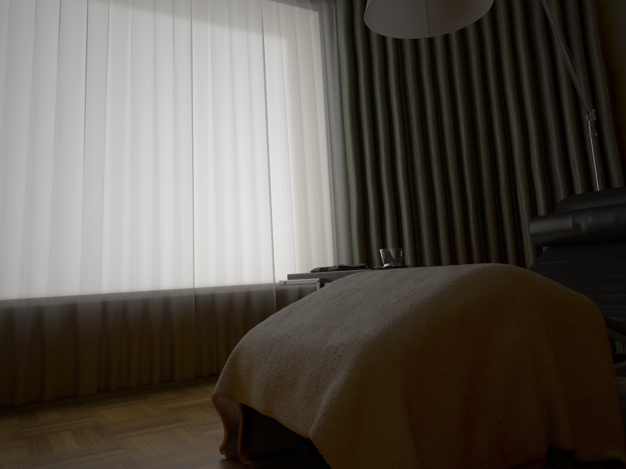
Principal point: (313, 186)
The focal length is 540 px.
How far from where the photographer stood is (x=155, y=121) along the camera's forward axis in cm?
278

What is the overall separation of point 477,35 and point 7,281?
2.83 m

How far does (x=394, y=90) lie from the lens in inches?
129

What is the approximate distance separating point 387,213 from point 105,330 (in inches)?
64.7

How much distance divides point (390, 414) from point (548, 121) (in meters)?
2.53

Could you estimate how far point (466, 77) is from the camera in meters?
3.31

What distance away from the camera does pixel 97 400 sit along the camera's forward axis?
2.46 metres

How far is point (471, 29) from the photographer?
326cm

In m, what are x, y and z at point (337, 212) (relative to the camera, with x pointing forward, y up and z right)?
(3.28, -0.16, 0.15)

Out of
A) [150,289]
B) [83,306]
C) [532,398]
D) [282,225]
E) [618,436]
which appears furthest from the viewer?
[282,225]

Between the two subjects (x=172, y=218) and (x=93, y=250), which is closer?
(x=93, y=250)

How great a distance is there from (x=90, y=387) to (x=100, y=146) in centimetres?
111

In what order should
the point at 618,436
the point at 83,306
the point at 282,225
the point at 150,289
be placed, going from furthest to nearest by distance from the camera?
the point at 282,225 → the point at 150,289 → the point at 83,306 → the point at 618,436

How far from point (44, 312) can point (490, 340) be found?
2.01 m

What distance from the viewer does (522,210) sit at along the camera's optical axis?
309 centimetres

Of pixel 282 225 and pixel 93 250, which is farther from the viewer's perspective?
pixel 282 225

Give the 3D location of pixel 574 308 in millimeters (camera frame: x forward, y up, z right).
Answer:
(1390, -316, 673)

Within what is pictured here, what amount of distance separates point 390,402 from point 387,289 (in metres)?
0.37

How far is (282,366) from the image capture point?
4.16 ft

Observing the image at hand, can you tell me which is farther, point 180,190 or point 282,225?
point 282,225

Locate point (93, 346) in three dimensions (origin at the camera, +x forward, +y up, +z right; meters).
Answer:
(2.45, -0.73, -1.00)

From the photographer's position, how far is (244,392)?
4.65 ft

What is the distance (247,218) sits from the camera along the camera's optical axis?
3008 mm
